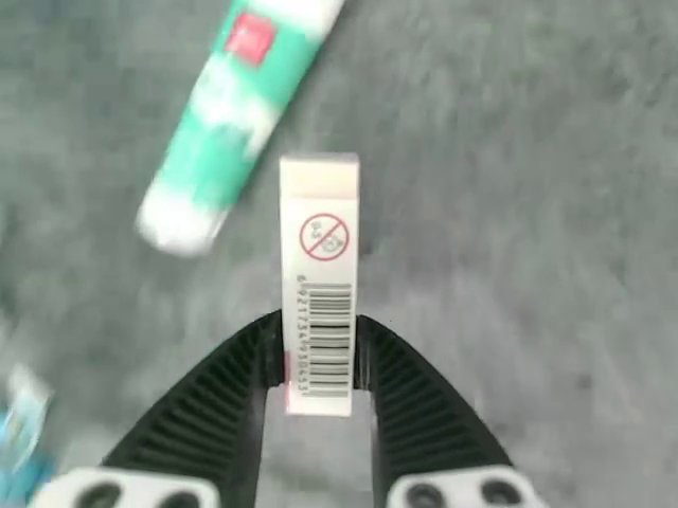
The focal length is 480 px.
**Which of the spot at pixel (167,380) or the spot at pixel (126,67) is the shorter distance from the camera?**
the spot at pixel (126,67)

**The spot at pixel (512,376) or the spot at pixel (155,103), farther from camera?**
the spot at pixel (512,376)

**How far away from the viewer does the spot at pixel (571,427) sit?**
17 cm

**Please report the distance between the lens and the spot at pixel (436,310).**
15 cm

